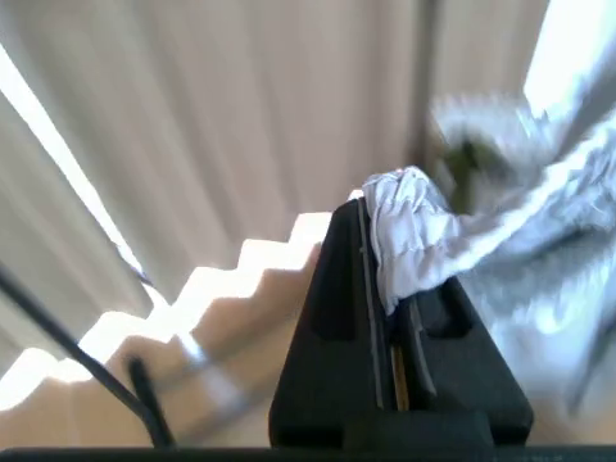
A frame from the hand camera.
depth of the point at [408, 140]: 48.5 in.
lens-to-point at [66, 395] distance: 41.6 in.
farthest of the point at [0, 284] and the point at [257, 222]: The point at [257, 222].
estimated depth of the point at [180, 131]: 33.9 in.
3D distance between the point at [408, 140] and the point at [162, 291]: 31.7 in.
the point at [162, 291] distance from lens: 43.9 in.
the point at [231, 282] depth value: 47.9 in.
